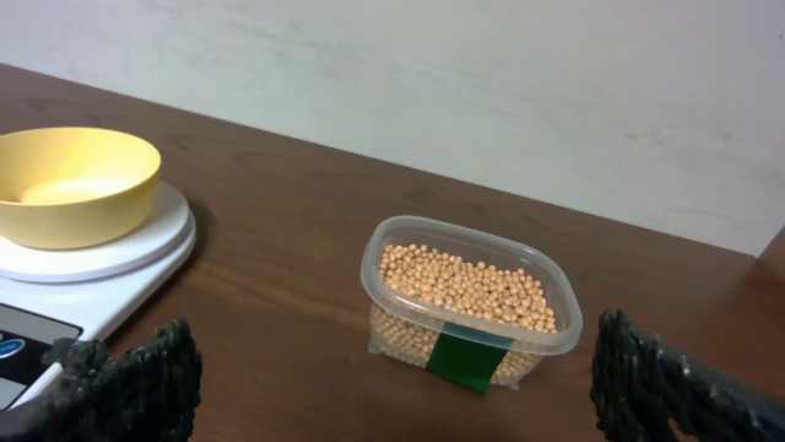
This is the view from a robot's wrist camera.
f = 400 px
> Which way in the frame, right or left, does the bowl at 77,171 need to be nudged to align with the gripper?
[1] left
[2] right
[2]
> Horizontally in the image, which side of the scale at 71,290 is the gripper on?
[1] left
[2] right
[2]
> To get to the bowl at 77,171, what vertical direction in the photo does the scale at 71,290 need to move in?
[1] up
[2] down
[1]
